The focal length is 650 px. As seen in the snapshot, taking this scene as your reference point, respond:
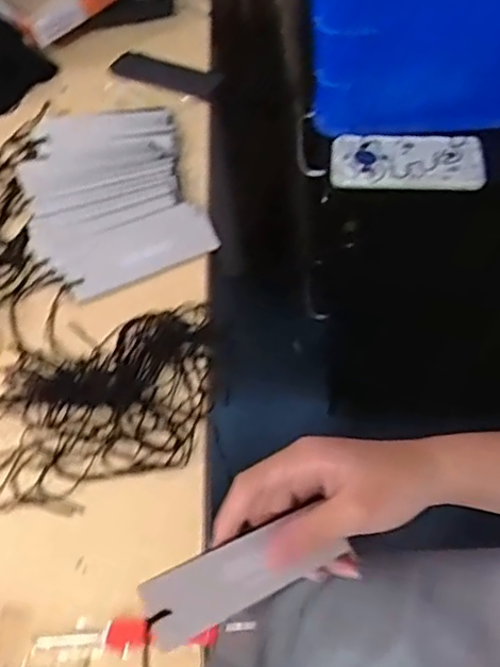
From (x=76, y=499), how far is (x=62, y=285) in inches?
7.10

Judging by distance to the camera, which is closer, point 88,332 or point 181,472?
point 181,472

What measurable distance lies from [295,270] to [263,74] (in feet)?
1.768

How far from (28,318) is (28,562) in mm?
192

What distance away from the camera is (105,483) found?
0.442 metres

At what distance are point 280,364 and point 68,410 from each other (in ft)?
2.580

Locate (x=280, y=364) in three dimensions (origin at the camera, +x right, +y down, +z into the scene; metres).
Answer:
(0.057, 0.058, 1.234)

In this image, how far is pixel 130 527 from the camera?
42.3cm

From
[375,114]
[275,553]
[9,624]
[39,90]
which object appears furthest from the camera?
[375,114]

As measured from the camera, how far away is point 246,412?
3.878 feet

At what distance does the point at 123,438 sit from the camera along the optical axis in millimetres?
457

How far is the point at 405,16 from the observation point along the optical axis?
27.23 inches

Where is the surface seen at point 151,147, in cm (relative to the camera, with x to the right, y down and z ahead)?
(-9.2, -17.4, 60.2)

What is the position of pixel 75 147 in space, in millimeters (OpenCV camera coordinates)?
(-166, -177, 613)

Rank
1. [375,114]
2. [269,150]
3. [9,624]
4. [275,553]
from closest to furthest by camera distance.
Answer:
[275,553], [9,624], [375,114], [269,150]

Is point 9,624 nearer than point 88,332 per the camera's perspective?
Yes

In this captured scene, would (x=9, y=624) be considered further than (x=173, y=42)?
No

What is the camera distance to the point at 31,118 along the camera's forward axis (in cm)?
65.9

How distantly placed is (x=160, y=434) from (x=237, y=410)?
2.397 ft

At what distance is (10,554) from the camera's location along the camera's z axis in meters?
0.422

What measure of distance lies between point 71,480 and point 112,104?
0.422 meters

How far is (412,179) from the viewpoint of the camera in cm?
70.6

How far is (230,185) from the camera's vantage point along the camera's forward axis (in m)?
1.198
